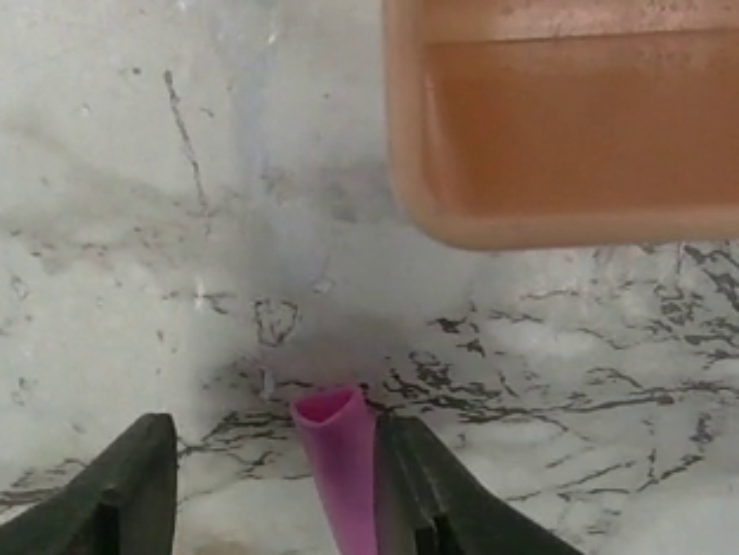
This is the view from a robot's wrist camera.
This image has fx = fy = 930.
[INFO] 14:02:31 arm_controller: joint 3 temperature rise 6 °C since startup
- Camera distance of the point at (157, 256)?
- 154 mm.
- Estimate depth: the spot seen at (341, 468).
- 164 mm.
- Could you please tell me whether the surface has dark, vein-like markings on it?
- Yes, it does.
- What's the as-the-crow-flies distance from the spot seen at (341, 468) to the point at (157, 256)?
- 49 mm.
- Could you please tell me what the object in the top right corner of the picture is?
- It is an orange-brown tray or shallow container with rounded corners.
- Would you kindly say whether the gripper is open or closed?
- It is open.
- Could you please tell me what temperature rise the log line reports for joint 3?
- The log line reports a temperature rise of 6 °C for joint 3.
